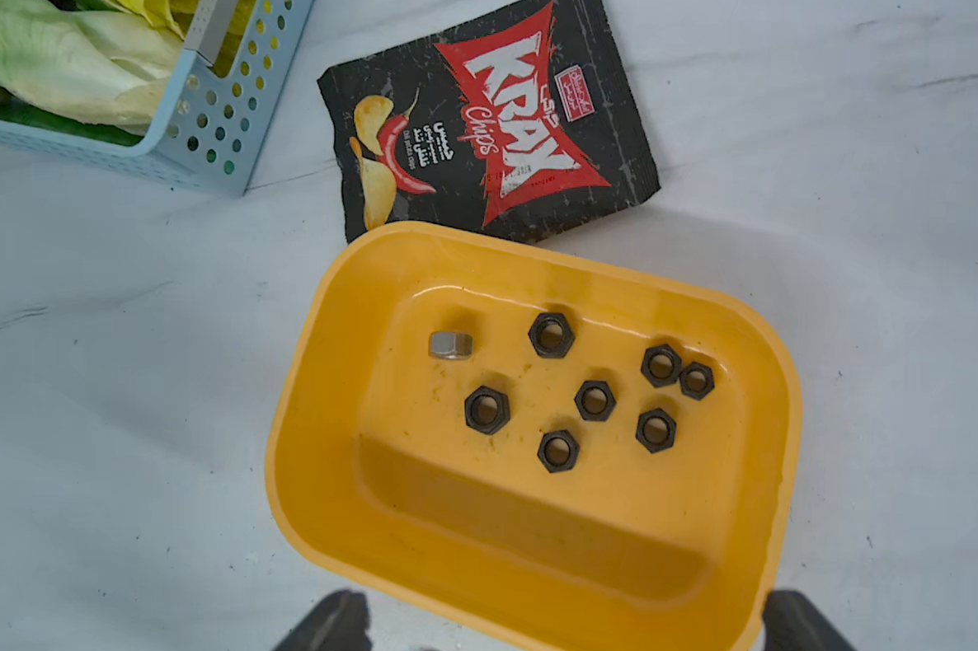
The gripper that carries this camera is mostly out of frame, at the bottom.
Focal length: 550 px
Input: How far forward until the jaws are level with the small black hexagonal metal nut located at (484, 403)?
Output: 20.6 cm.
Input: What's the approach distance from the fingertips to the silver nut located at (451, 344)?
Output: 20.9 cm.
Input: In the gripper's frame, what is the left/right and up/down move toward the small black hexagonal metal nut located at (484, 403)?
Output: 5.1 cm to the left, 10.6 cm down.
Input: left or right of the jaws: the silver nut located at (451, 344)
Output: Left.
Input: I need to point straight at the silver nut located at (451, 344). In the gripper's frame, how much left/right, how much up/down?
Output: 6.8 cm to the left, 7.1 cm down.
